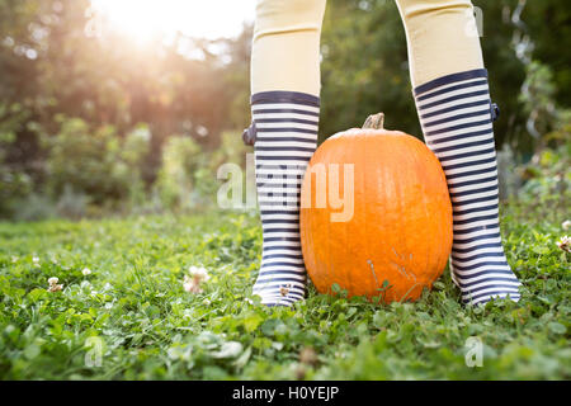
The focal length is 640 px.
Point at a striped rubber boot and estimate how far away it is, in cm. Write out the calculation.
Location: (470, 180)
Edges: (452, 76), (487, 300)
Size in pixels = sqrt((487 - 452)^2 + (300 - 76)^2) = 227 px
True size ≈ 33.9 cm
Distance from the camera = focal length * true size / size in pixels = 640 * 33.9 / 227 = 95.6 cm
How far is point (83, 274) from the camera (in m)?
1.15
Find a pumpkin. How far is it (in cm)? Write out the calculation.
Location: (378, 215)
Edges: (368, 118), (383, 301)
Size in pixels = sqrt((383 - 368)^2 + (301 - 118)^2) = 184 px
True size ≈ 27.0 cm
Distance from the camera = focal length * true size / size in pixels = 640 * 27.0 / 184 = 93.9 cm
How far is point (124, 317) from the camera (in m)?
0.91
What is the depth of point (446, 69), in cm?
96.6
